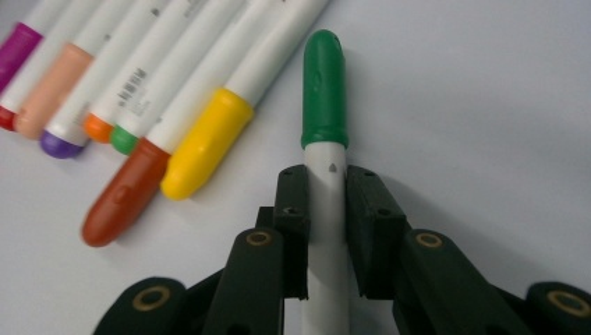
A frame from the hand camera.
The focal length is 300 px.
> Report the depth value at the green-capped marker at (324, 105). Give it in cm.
9.3 centimeters from the camera.
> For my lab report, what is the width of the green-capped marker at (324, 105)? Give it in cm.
Somewhere near 1.3 centimeters.
